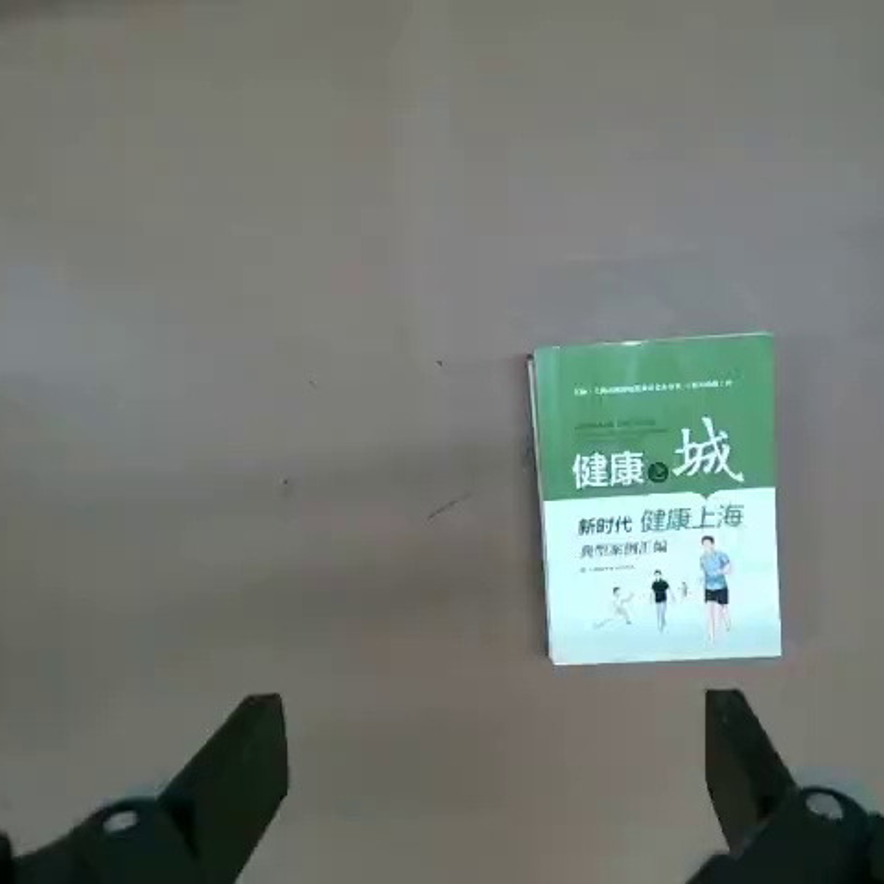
Distance from the fingertips to the book at (654, 431): 38 cm.
